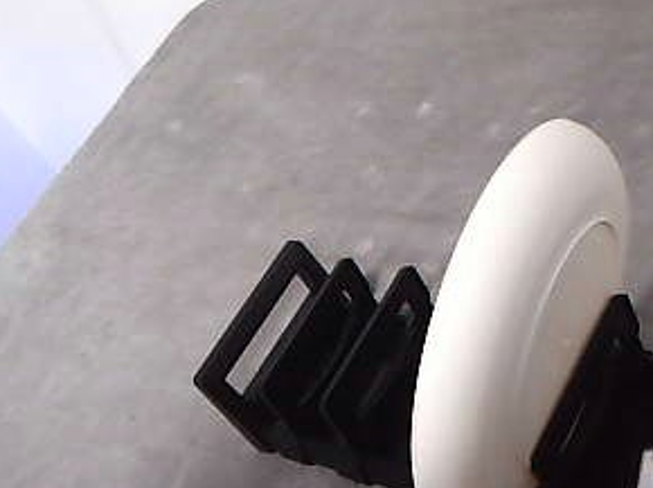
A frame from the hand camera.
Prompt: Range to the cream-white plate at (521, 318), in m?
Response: 0.404

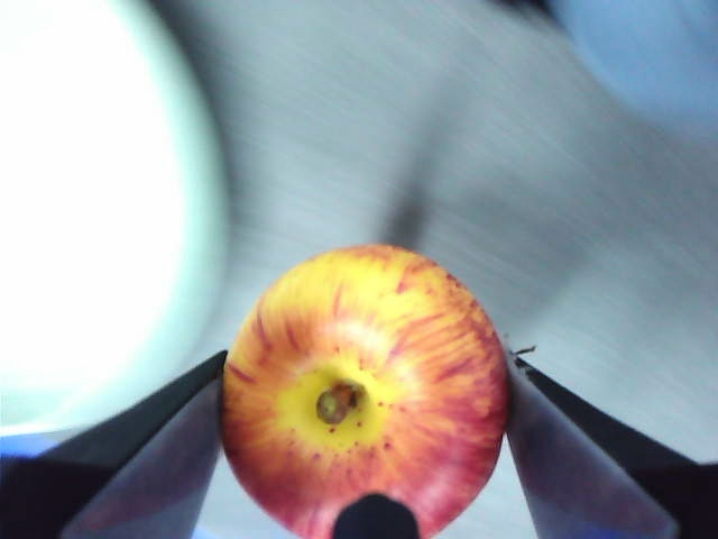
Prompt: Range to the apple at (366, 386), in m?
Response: 0.109

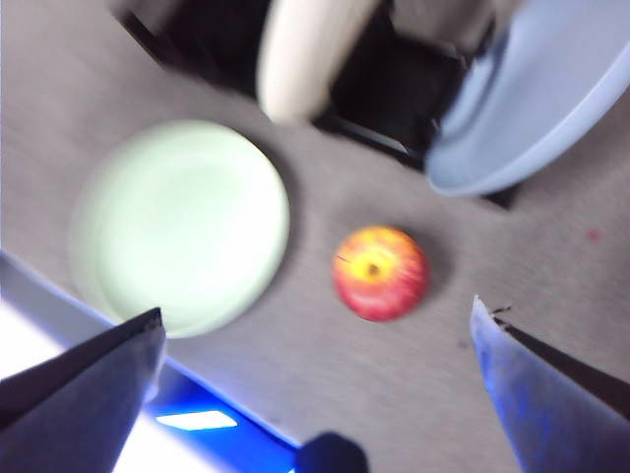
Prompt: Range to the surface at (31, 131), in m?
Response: 0.503

